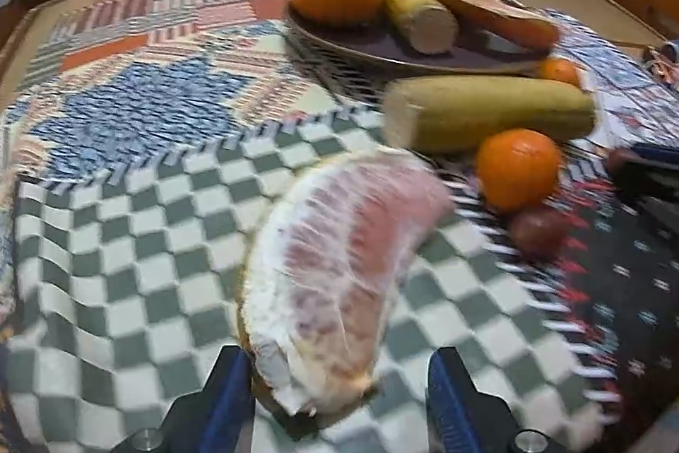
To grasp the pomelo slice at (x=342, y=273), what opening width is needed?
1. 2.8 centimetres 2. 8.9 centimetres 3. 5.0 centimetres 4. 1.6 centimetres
3
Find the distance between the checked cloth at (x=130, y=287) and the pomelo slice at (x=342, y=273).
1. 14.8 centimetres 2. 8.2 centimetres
2
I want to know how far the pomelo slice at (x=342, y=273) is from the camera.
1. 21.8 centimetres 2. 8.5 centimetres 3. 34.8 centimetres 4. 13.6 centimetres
4
